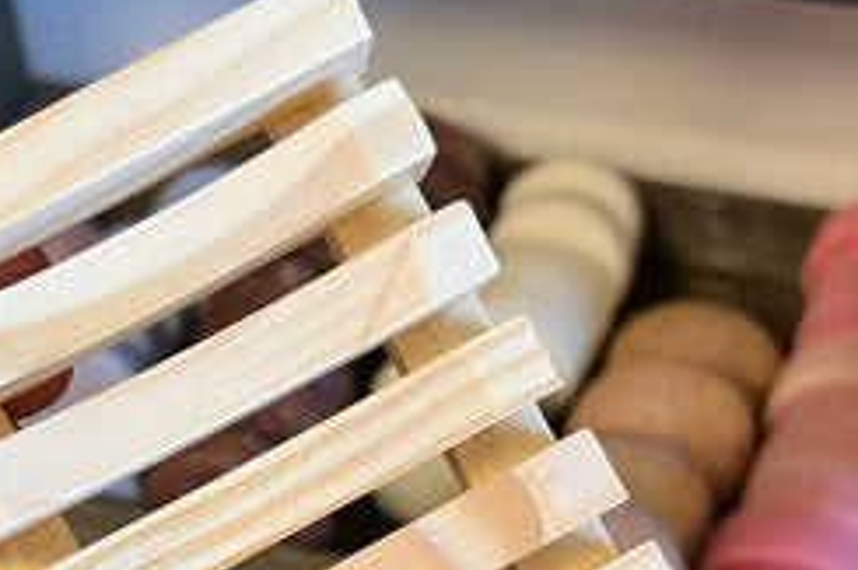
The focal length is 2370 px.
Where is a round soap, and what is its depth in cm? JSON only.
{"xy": [674, 414], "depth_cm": 85.6}
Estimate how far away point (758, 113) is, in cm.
94.9
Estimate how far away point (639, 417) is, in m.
0.85
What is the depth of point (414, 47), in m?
0.98
